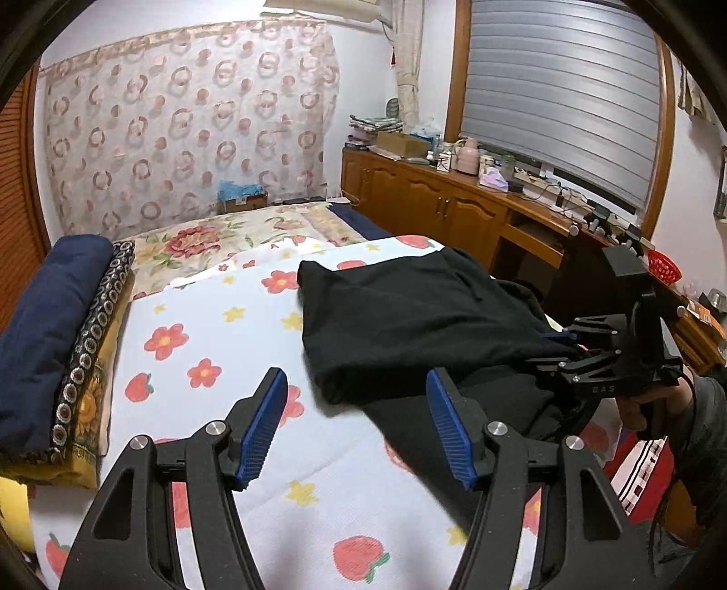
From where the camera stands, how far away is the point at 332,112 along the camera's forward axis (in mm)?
1773

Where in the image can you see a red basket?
[664,266]

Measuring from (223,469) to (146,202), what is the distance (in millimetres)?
2068

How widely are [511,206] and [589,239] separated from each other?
60.9cm

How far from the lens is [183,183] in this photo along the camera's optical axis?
1.517 meters

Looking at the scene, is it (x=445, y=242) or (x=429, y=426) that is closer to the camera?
(x=429, y=426)

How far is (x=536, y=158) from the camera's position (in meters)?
1.215

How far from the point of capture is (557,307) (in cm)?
81.3

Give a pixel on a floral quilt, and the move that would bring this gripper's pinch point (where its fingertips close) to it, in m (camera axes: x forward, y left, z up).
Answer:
(218,241), offset (0.887, 0.545, 0.294)

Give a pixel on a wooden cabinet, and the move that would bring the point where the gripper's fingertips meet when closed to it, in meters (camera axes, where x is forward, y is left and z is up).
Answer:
(455, 209), offset (1.246, -0.537, 0.550)

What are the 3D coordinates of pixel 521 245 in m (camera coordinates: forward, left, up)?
(1.114, -0.772, 0.279)

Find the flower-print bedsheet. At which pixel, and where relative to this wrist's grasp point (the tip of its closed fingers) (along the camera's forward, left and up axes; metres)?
(218,327), offset (0.150, 0.147, 0.011)

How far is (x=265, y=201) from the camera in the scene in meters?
1.718

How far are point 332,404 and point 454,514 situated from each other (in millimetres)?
135

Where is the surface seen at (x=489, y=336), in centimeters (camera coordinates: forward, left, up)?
(25.9, -13.6, -3.1)

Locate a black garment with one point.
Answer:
[409,318]

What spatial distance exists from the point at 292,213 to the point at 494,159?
1.213 meters

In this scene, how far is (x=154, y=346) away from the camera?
24.5cm

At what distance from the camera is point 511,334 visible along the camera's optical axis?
0.262m

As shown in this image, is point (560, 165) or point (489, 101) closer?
point (560, 165)

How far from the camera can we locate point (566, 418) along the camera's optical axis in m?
0.188

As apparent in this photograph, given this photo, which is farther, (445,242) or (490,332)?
(445,242)
